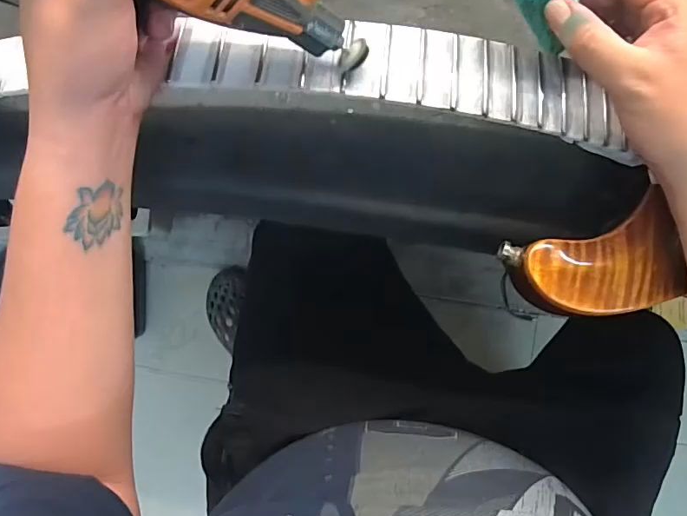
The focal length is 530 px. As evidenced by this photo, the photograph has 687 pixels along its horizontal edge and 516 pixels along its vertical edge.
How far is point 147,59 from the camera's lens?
0.248 metres

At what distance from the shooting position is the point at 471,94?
283mm

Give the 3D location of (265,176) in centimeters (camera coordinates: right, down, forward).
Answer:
(-5.1, -5.5, 35.0)

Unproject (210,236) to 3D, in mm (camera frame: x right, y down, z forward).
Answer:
(-273, -48, 1078)

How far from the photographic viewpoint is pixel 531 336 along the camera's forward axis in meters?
1.071

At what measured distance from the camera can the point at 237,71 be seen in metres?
0.282

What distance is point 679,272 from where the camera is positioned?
0.288m

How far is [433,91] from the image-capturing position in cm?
28.3

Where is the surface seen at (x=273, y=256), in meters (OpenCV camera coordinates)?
(-0.078, -0.003, 0.590)

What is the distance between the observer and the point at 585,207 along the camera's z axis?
0.342 m

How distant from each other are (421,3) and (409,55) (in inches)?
4.42

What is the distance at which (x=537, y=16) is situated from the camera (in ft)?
0.824

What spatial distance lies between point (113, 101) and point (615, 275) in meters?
0.285

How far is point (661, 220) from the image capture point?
11.36 inches
